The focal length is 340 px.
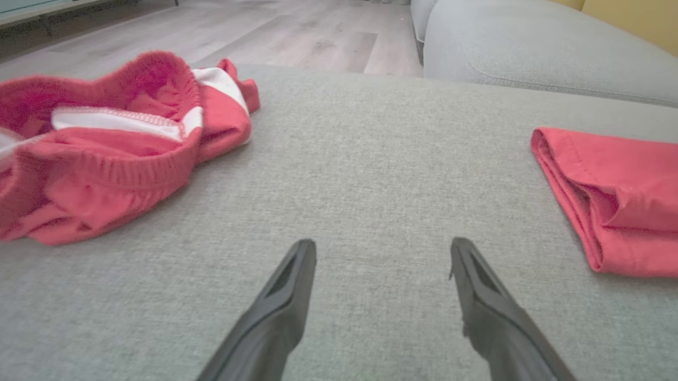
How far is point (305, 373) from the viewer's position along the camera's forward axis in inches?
4.93

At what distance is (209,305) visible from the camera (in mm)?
149

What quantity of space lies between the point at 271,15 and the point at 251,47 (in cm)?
80.8

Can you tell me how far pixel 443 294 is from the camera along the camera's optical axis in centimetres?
14.6

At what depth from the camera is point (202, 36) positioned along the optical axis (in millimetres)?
1975

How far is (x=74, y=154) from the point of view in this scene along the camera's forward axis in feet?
0.561

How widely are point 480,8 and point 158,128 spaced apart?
100.5cm

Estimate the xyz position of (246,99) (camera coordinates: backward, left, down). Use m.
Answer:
(-0.288, 0.072, -0.071)

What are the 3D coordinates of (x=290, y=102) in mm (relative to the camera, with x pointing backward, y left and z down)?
(-314, 41, -76)

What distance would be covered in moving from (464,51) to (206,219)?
64.5cm

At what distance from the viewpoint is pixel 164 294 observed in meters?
0.154

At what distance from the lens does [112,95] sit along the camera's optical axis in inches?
9.23

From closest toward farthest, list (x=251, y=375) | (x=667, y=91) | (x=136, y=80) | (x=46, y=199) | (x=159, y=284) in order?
1. (x=251, y=375)
2. (x=159, y=284)
3. (x=46, y=199)
4. (x=136, y=80)
5. (x=667, y=91)

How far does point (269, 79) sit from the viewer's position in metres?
0.373

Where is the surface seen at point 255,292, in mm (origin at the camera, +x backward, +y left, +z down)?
(-153, 36, 45)

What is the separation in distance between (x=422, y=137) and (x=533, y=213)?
0.100 meters

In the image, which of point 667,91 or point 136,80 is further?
point 667,91

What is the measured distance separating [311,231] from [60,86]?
6.81 inches

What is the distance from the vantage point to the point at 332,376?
0.406 feet

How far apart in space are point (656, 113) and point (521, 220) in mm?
283

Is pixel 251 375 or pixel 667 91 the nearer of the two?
pixel 251 375

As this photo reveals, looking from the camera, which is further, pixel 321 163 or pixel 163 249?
pixel 321 163

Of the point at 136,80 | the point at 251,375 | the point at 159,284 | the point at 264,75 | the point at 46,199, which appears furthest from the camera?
the point at 264,75
